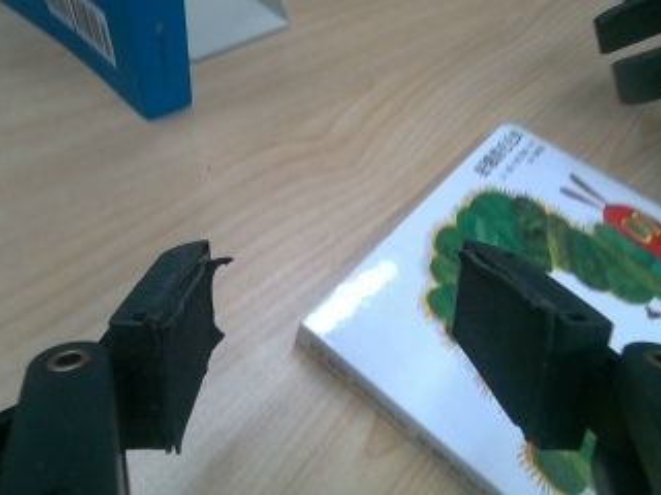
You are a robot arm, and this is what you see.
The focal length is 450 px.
the surface at x=222, y=213 or the surface at x=471, y=159 farther away	The surface at x=471, y=159
the surface at x=471, y=159 to the surface at x=79, y=300 straight line	0.19m
d(the surface at x=222, y=213, the surface at x=29, y=256)	0.08m
